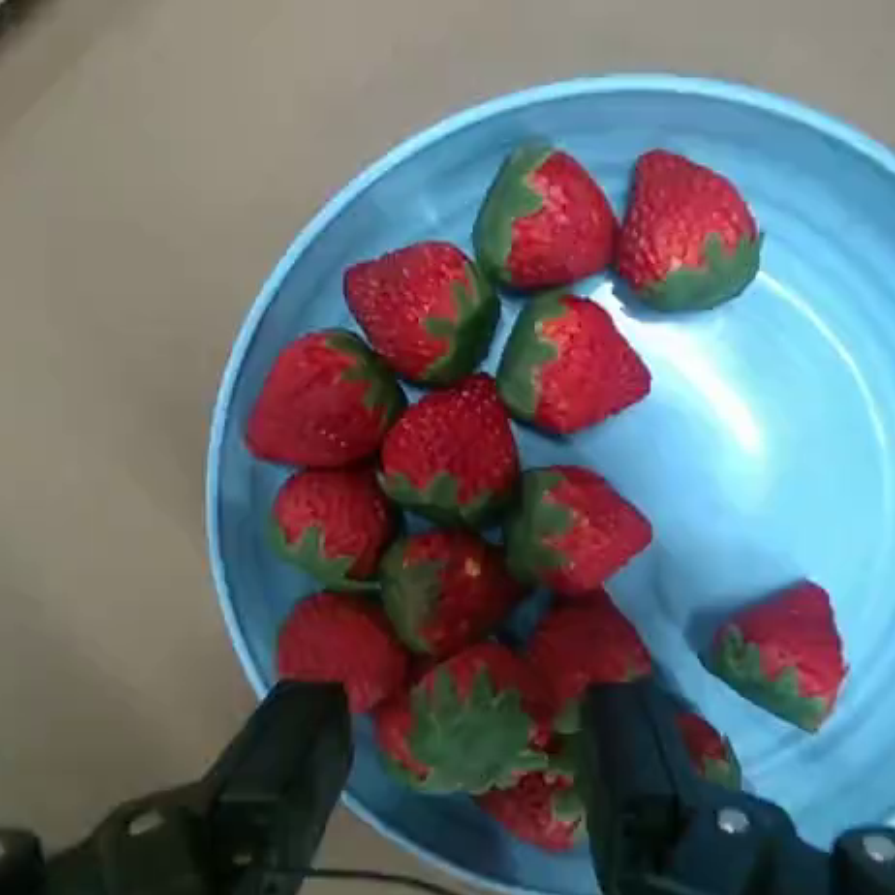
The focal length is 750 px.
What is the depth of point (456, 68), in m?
0.184
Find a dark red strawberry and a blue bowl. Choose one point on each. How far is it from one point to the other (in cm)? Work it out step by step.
Dark red strawberry: at (328, 401), depth ≈ 16.9 cm
Blue bowl: at (849, 427), depth ≈ 18.6 cm
Offset in the image plane ≈ 12.5 cm
Depth offset = 18.6 - 16.9 = 1.7 cm
Total distance = sqrt(offset in the image plane^2 + depth offset^2) = sqrt(12.5^2 + 1.7^2) = 12.6 cm
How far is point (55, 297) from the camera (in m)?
0.201
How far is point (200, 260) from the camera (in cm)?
19.7
